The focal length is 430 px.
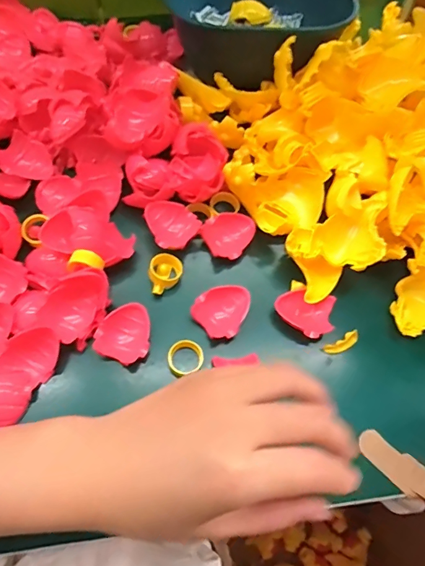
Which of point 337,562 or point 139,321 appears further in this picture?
point 337,562

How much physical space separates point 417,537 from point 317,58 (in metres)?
0.92

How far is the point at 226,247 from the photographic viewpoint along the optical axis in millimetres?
358

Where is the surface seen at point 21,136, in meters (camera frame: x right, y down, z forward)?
(-0.167, -0.128, 0.378)

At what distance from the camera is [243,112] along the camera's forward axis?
40.8 centimetres

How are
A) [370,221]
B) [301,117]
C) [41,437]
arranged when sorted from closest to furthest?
[41,437] → [370,221] → [301,117]

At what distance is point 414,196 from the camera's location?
1.186 feet

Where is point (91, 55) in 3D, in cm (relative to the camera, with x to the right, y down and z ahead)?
(-12.1, -22.7, 43.1)

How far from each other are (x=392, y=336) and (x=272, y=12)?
1.291 ft

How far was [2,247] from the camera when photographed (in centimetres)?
33.0

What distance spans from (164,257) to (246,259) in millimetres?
75

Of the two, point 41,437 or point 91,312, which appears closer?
point 41,437

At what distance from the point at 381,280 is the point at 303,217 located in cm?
8.4

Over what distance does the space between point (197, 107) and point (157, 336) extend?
213 mm

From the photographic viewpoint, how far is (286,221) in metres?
0.34

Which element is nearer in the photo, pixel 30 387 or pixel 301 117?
pixel 30 387

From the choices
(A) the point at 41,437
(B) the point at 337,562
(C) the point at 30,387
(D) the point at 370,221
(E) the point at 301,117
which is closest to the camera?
(A) the point at 41,437

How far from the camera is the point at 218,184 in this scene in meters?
0.36

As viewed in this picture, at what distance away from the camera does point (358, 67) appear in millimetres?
391

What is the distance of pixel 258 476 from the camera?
6.84 inches

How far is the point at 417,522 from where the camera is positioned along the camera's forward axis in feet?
2.89

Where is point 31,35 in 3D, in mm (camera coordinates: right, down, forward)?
(-201, -275, 479)

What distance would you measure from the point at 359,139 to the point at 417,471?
26.9 cm
